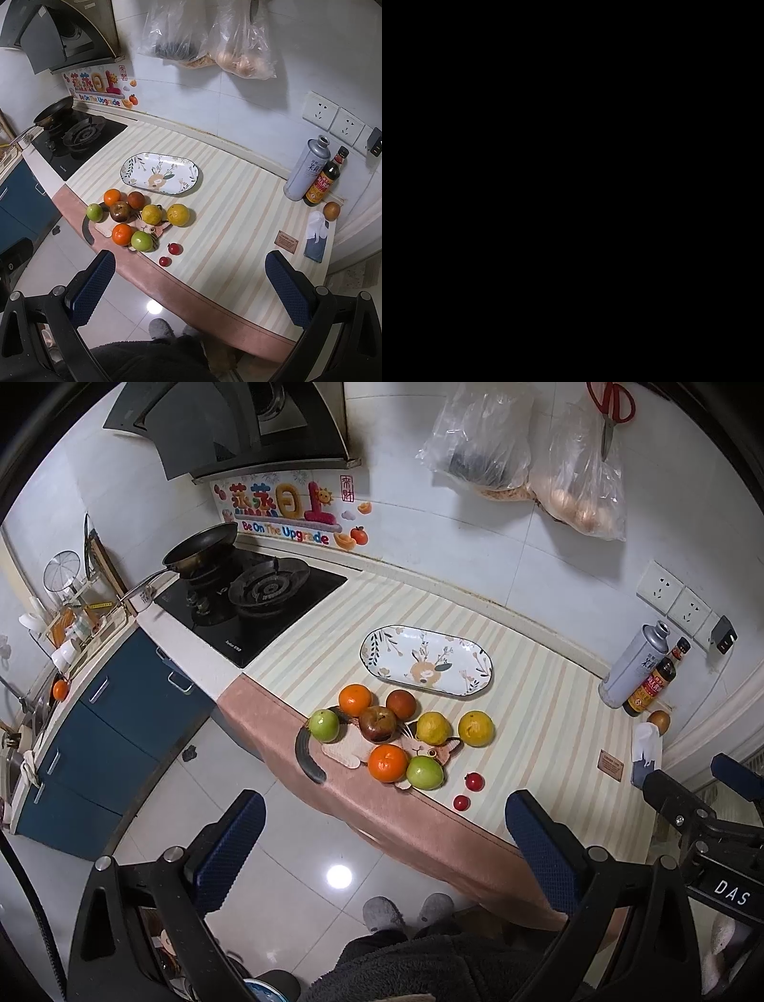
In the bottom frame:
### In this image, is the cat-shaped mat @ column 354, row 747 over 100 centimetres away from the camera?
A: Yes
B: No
B: No

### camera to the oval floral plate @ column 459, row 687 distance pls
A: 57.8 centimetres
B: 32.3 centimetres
A: 57.8 centimetres

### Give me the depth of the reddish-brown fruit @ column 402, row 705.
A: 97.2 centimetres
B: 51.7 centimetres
B: 51.7 centimetres

